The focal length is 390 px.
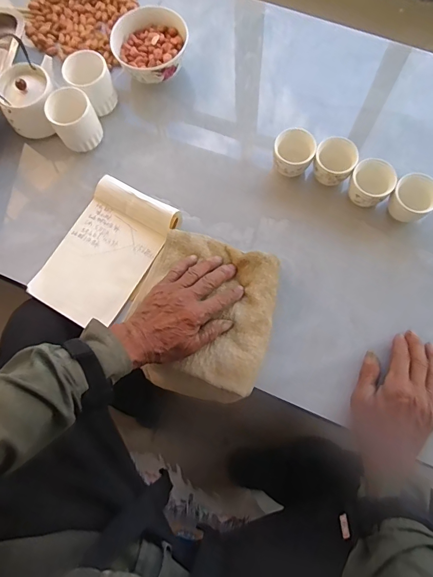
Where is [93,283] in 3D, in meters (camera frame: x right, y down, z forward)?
(-0.173, -0.008, 0.543)

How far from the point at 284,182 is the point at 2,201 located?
44.6 cm

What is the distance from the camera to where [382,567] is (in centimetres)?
34.8

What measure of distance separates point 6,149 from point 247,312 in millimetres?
468

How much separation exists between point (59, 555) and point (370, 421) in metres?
0.37

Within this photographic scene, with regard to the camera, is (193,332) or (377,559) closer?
(377,559)

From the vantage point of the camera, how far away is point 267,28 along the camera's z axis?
2.119 feet

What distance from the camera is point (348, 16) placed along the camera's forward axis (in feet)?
4.14

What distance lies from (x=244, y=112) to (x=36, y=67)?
31.4cm

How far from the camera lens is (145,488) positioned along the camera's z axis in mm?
477

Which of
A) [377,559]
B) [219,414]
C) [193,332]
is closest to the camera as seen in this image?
[377,559]

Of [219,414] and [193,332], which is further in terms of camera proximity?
[219,414]

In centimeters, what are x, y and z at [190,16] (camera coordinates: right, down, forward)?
(-4.5, -46.9, 66.7)

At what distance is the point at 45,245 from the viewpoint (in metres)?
0.56

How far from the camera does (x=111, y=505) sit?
442 mm

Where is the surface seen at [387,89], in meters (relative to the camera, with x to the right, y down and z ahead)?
(0.271, -0.315, 0.612)

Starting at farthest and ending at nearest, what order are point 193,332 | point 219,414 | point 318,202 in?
point 219,414 > point 318,202 > point 193,332

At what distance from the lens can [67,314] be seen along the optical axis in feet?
1.75

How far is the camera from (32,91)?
0.57m

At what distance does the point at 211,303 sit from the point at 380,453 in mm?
253

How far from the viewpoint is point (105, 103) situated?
59.1 cm

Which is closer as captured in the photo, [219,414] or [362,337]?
[362,337]

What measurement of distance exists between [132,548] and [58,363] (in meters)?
0.21
